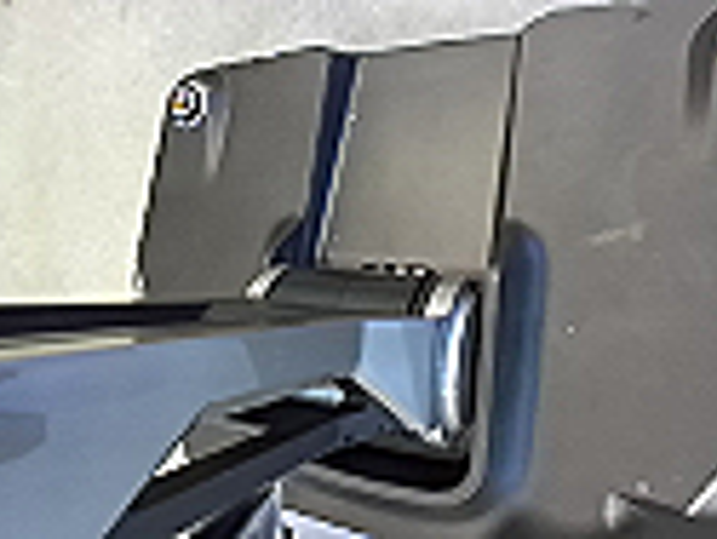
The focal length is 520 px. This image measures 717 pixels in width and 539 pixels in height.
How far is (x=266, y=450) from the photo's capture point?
228 millimetres

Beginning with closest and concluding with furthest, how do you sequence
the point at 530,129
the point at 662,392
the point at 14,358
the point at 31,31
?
1. the point at 14,358
2. the point at 662,392
3. the point at 530,129
4. the point at 31,31

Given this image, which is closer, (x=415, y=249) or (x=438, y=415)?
(x=438, y=415)

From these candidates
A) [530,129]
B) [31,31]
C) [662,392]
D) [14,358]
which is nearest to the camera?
[14,358]

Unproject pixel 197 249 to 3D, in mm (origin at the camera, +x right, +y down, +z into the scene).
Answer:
(-175, -22, 569)

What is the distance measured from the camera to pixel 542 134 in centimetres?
40.9

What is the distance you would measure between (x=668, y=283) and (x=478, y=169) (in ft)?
0.616

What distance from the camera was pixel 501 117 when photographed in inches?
18.48

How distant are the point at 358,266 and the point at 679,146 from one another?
0.934 feet

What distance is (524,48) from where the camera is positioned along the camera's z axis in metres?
0.430

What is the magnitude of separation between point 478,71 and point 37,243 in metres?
1.047

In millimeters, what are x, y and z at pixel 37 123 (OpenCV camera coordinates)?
(-707, -323, 1156)

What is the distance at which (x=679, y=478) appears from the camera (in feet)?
1.083

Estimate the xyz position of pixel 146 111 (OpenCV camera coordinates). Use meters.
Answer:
(-0.409, -0.305, 1.007)

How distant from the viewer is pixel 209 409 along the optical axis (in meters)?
0.186

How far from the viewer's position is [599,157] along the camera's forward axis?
38.8 cm

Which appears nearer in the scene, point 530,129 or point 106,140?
point 530,129

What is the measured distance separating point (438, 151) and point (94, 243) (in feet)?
2.736

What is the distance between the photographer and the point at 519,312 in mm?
376

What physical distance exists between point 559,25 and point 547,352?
0.266 meters

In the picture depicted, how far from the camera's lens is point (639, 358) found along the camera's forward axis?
1.159ft

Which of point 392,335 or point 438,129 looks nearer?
point 392,335

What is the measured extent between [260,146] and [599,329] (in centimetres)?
37.4
